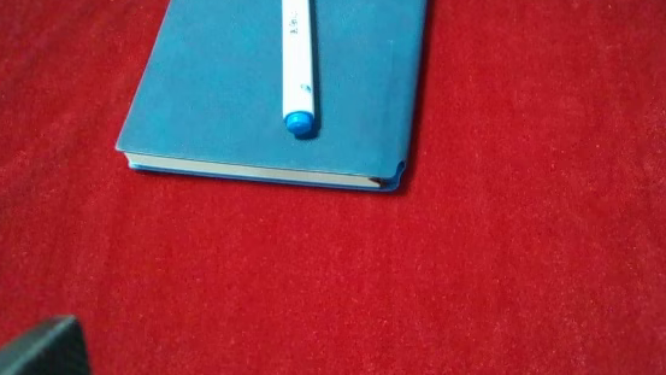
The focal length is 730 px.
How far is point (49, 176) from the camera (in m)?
0.39
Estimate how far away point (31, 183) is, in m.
0.39
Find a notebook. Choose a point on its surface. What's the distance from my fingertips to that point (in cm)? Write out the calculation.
Where the fingertips would meet: at (384, 360), depth ≈ 12.4 cm
Notebook: at (358, 68), depth ≈ 40.7 cm
Ahead = object depth - fingertip depth = 40.7 - 12.4 = 28.3 cm
Right of the fingertips ≈ -0.7 cm
Down from the fingertips ≈ -9.4 cm
Distance = √(ahead² + right² + down²) = √(28.3² + (-0.7)² + (-9.4)²) = 29.8 cm
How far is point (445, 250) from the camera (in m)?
0.36
